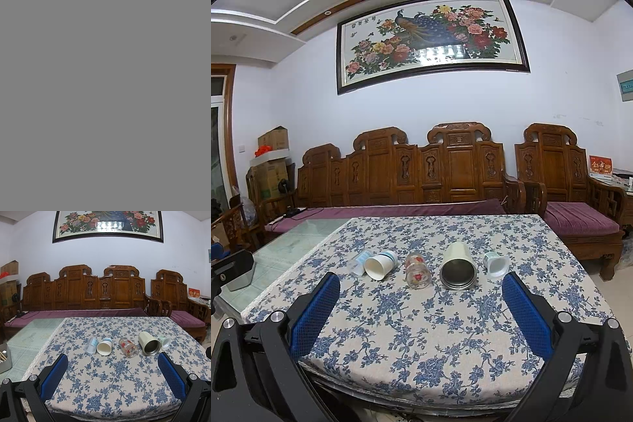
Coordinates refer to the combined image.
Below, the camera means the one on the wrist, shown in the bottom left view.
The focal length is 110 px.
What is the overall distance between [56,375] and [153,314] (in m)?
1.303

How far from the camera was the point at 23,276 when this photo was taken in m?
1.613

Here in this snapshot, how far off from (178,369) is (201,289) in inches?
92.16

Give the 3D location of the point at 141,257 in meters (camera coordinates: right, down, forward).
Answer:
(0.534, -0.909, 1.495)

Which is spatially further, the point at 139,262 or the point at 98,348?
the point at 139,262

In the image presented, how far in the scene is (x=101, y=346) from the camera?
20.27 inches

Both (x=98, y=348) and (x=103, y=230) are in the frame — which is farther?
(x=103, y=230)

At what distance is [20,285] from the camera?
1.652 meters

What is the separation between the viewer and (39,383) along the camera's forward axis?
0.209 ft

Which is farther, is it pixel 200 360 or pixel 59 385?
pixel 200 360

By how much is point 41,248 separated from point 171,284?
228.5 centimetres

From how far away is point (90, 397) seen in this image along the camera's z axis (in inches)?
11.84

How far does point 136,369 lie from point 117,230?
1.823 meters

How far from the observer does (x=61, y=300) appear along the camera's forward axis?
5.379 feet

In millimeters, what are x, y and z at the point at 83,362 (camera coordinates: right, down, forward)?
(-104, 205, 474)

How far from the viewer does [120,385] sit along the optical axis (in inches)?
13.80

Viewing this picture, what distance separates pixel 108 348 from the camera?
1.669ft
